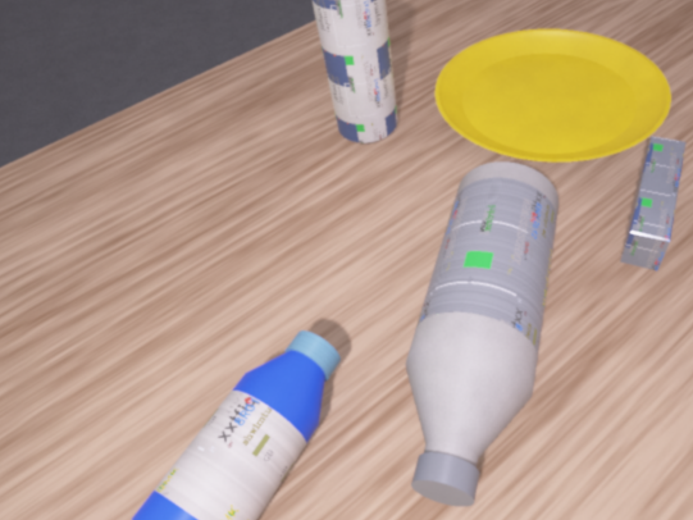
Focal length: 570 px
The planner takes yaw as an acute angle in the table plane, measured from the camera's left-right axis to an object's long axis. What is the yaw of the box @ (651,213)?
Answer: 64 degrees
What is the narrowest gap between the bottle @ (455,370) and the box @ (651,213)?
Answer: 4.5 cm
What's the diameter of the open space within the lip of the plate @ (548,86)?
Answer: 19.1 cm
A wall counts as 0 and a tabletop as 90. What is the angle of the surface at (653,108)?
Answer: 60 degrees
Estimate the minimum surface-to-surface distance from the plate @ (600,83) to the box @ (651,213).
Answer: 1.0 cm
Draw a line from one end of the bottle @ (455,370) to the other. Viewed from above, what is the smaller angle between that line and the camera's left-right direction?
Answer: 71 degrees
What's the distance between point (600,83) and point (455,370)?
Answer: 35.1 cm
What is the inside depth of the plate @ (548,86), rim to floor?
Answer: 1.2 cm
